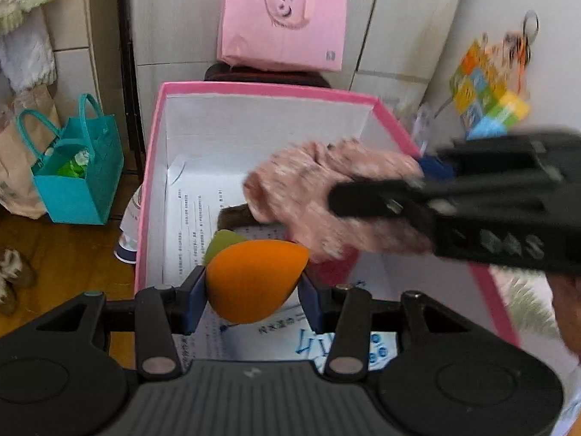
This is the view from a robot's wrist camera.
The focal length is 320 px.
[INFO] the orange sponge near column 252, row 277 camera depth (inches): 5.0
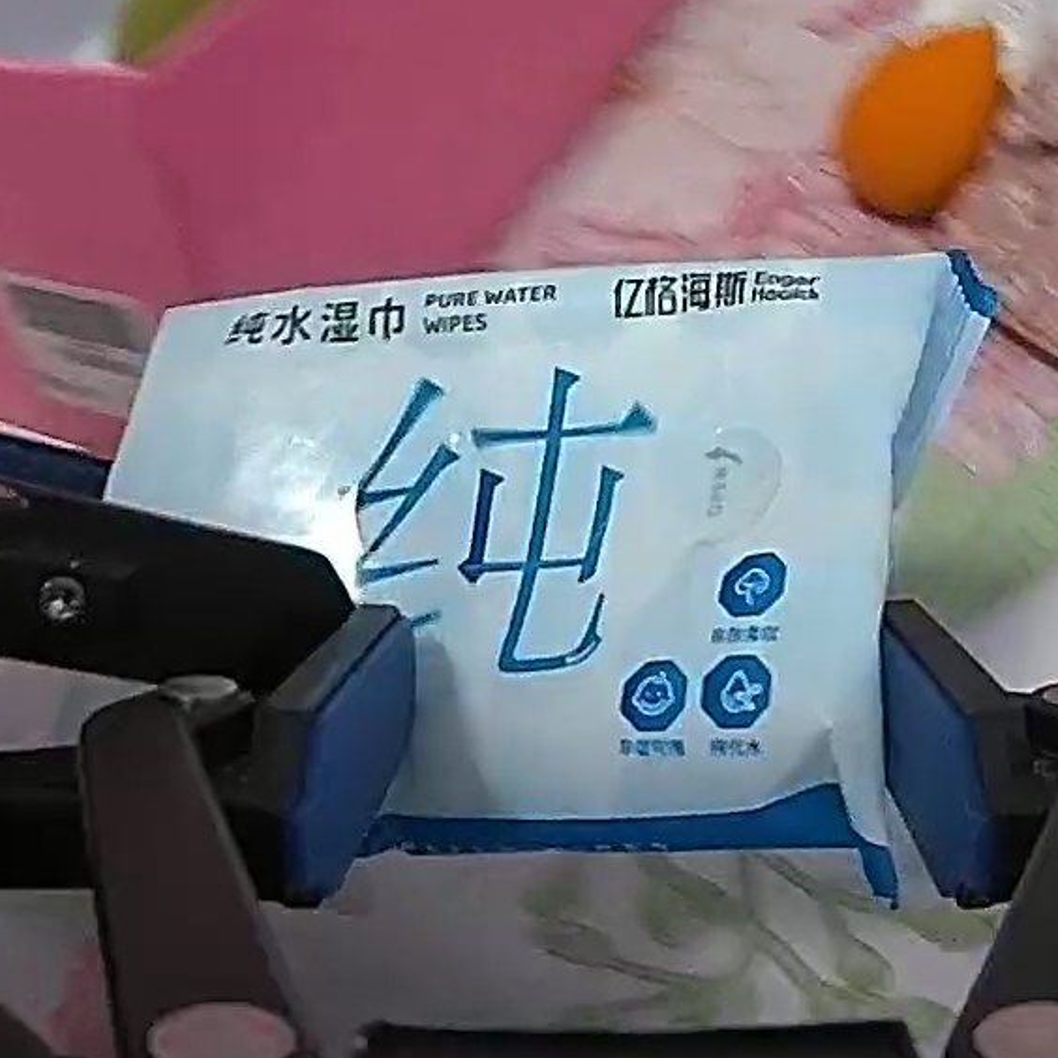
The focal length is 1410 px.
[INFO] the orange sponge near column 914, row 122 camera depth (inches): 13.1
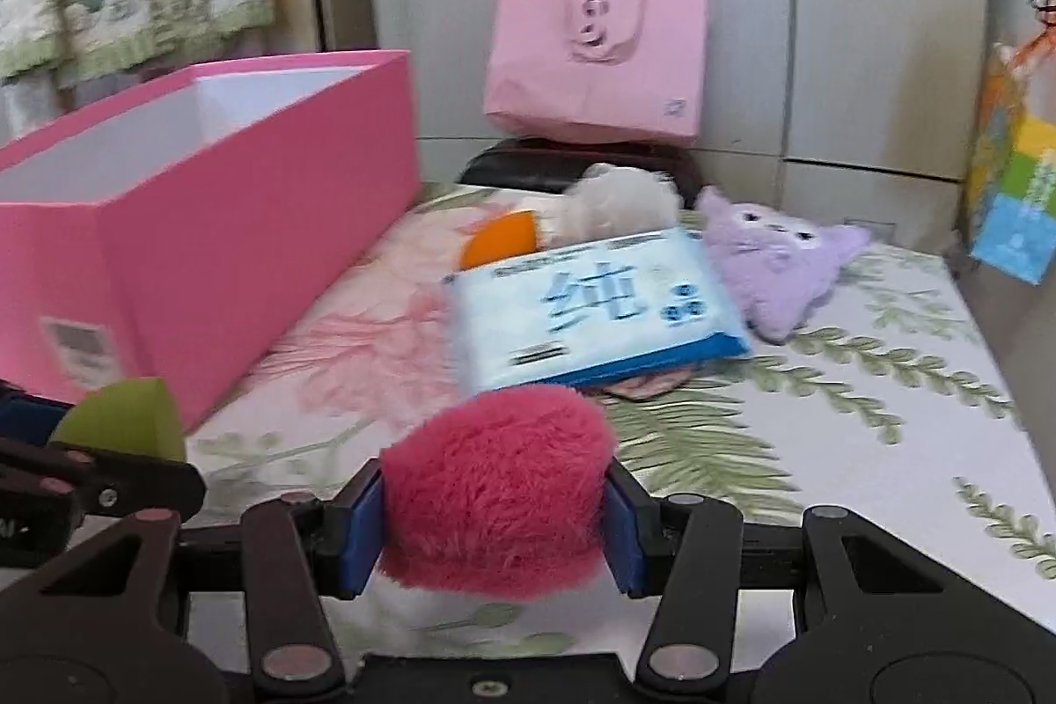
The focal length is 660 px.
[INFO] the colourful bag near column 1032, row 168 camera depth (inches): 19.8
